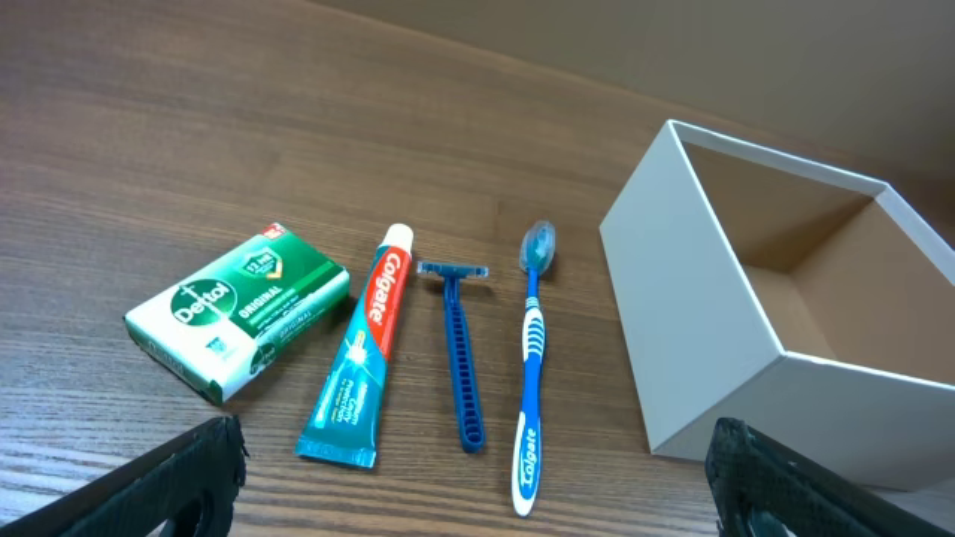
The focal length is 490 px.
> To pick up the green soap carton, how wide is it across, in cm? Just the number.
5.3
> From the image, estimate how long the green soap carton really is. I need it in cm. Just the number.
8.6
